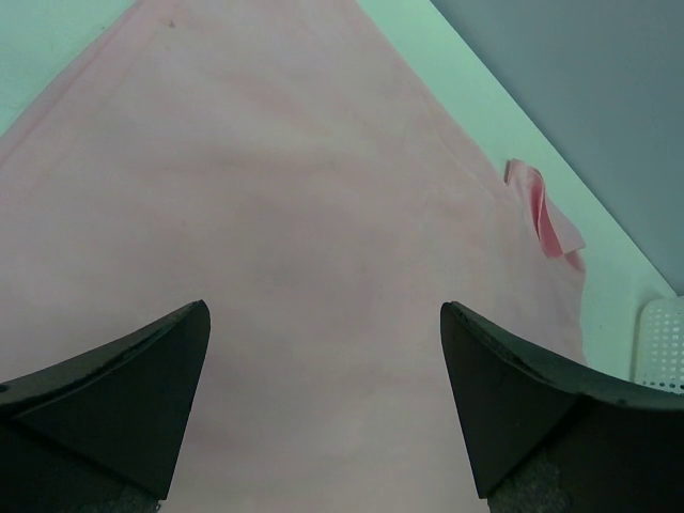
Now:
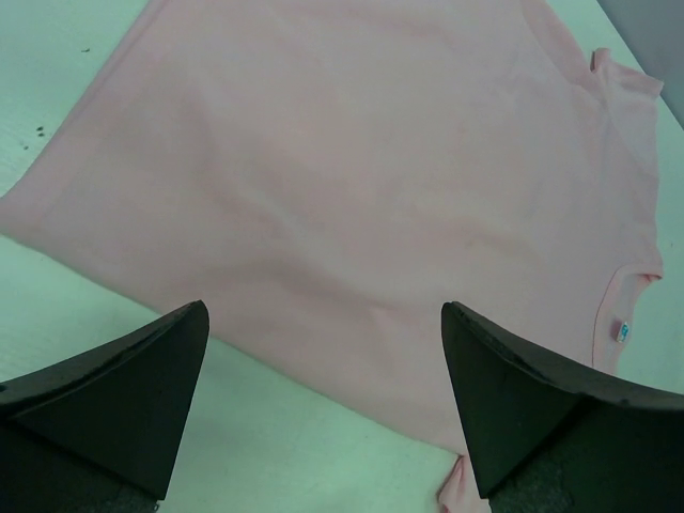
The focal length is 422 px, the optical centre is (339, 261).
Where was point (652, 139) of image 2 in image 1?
[572, 238]
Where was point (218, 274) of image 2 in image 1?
hidden
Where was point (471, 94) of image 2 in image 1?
[375, 230]
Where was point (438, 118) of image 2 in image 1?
[336, 263]
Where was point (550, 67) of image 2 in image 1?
[463, 186]
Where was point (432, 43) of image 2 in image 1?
[328, 184]
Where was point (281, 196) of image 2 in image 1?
hidden
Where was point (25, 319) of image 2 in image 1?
out of view
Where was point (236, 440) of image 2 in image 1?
out of view
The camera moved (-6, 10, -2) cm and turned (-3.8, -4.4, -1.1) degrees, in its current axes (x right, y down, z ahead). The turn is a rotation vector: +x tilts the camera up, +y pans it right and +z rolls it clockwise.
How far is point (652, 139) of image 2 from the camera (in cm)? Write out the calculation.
Match in image 1: (572, 238)
Lens distortion: small
With the camera's turn undone = (572, 238) rotated by (3.8, 4.4, 1.1) degrees = (618, 213)
Shift in y = 213 - 139 = 74 px
Pixels from centre = 213 - 261 = -48 px
Depth = (focal length · move down - pixels from centre · move ahead) / shift = (422 · 10 - (-48) · (-2)) / 74 = (4220 - 96) / 74 = 4124 / 74 = 55.7 cm
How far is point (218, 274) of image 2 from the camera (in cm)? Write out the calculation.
Match in image 1: hidden, so can't triangulate
Estimated depth ≈ 25.5 cm
